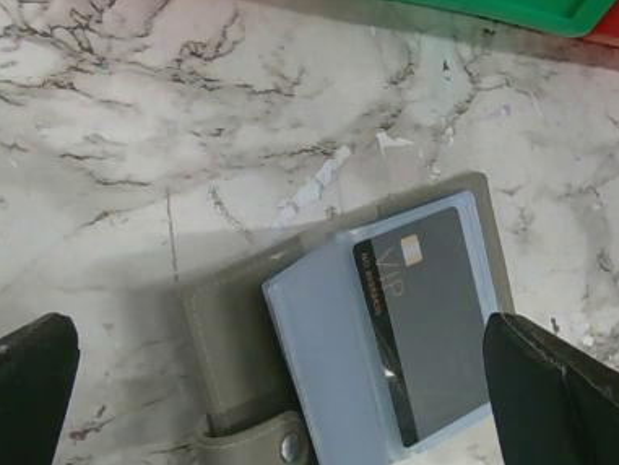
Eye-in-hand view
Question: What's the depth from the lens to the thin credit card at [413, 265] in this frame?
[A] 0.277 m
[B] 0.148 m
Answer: A

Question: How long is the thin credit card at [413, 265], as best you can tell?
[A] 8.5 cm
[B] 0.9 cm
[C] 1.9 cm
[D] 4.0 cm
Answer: A

